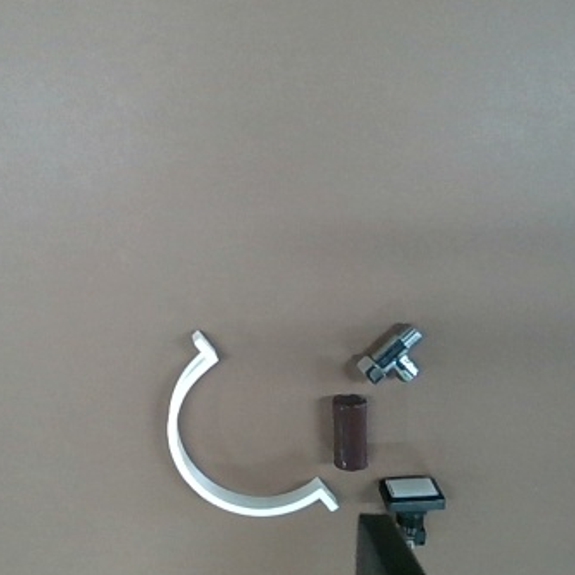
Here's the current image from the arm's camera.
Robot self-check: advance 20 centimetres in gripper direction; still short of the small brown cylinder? yes
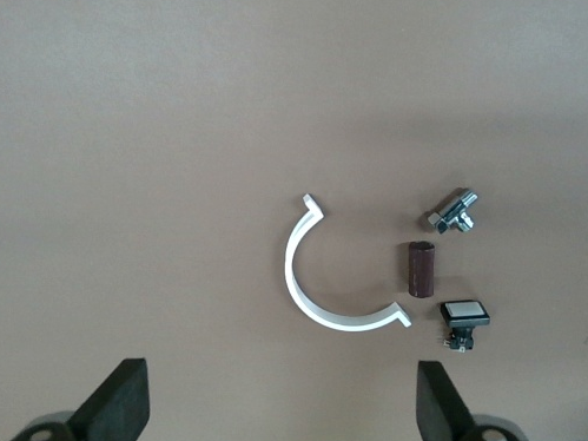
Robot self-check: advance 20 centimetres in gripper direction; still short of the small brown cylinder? yes
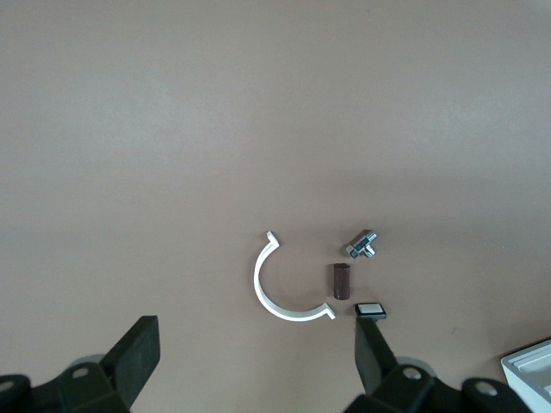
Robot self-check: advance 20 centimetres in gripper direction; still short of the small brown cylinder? yes
